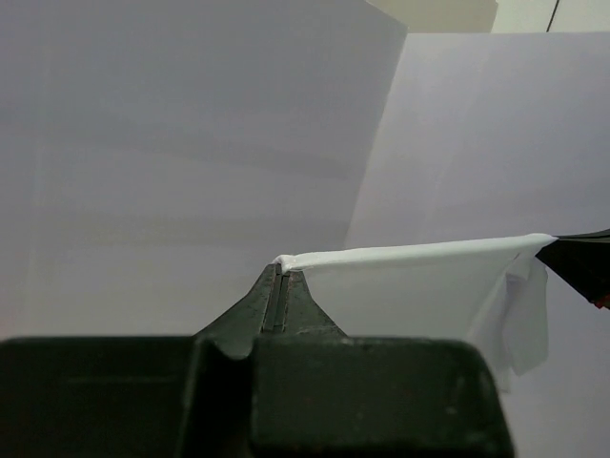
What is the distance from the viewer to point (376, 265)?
26.4 cm

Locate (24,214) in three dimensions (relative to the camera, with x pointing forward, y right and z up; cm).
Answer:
(64.8, -47.9, 3.2)

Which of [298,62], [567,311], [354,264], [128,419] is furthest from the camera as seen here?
[298,62]

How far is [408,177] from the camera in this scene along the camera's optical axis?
3.310 ft

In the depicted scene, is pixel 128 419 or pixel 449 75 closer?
pixel 128 419

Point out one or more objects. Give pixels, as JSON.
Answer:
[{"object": "cloth", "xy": [419, 286]}]

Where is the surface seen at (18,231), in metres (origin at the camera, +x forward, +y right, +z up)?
(0.652, -0.492, 0.002)

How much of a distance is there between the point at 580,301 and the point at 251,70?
80.9 centimetres

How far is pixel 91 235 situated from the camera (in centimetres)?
72.8

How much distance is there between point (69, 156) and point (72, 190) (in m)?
0.063

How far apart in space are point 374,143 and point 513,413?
29.86 inches

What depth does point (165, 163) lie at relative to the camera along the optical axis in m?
0.764

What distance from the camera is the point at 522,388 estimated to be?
79.4 cm

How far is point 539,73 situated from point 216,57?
0.663 metres

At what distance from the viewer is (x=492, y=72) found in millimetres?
839

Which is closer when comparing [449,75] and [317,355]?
[317,355]

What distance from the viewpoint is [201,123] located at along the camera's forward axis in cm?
77.8

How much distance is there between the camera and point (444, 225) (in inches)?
36.64
